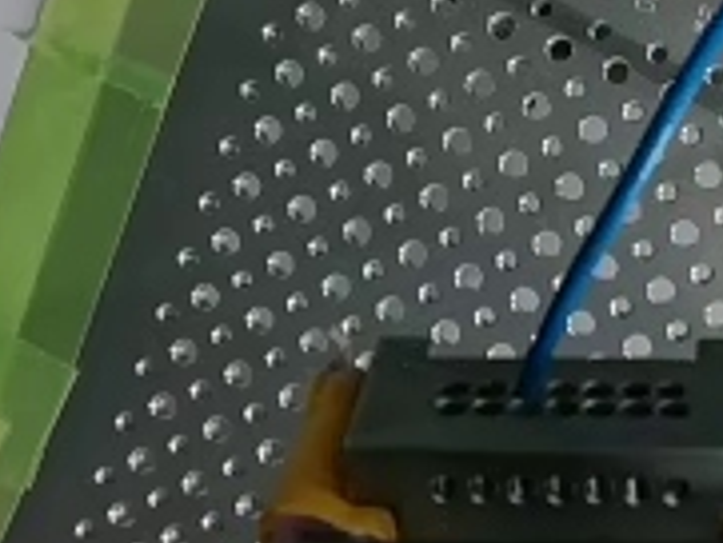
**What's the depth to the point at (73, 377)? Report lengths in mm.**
429

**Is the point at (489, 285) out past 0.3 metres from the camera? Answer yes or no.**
Yes

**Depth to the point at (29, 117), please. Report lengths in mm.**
425

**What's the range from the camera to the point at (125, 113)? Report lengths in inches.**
16.4

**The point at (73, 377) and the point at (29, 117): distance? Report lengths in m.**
0.089

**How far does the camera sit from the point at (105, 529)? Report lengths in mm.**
430

